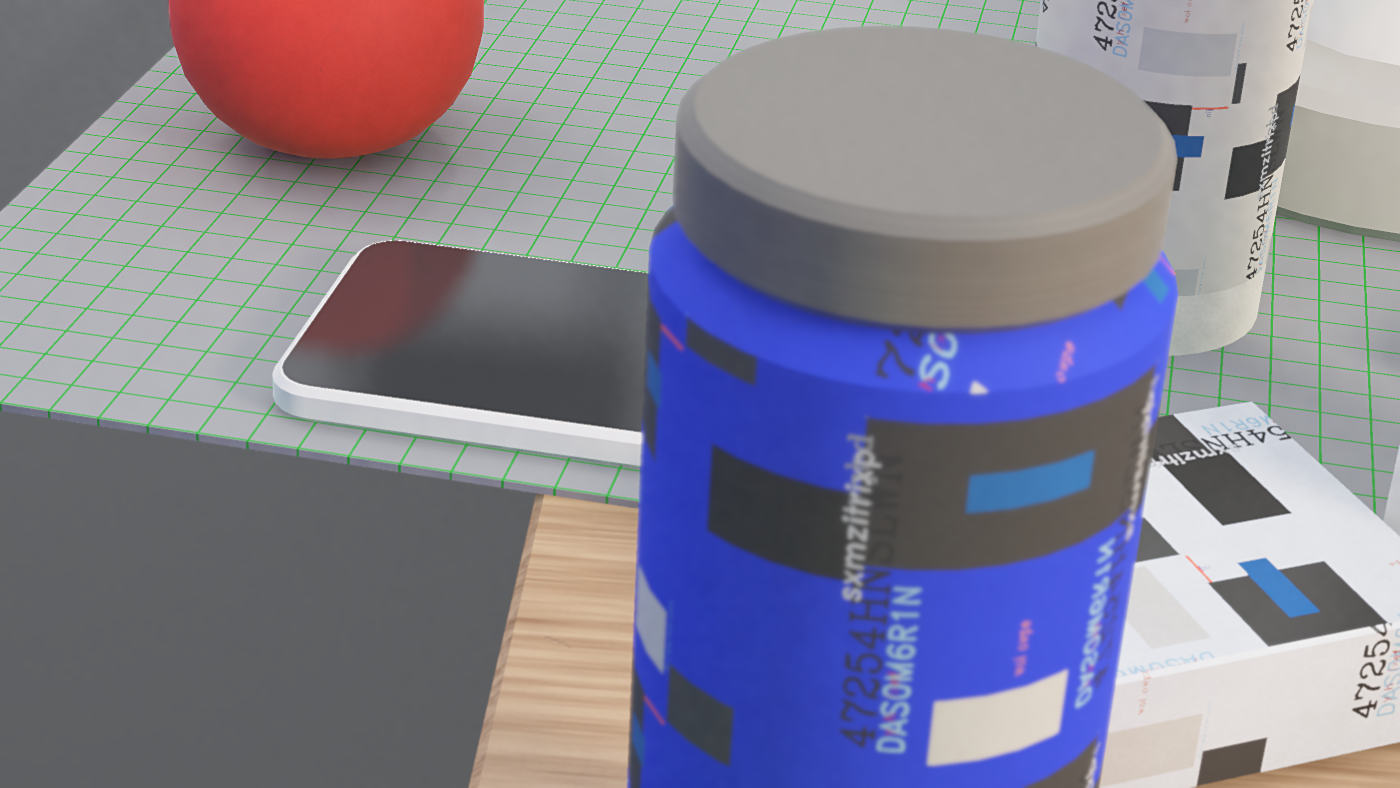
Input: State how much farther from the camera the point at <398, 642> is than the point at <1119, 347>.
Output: 145.9 cm
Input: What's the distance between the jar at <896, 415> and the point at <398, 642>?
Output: 149.4 cm
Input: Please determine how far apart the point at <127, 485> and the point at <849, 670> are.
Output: 166.8 cm
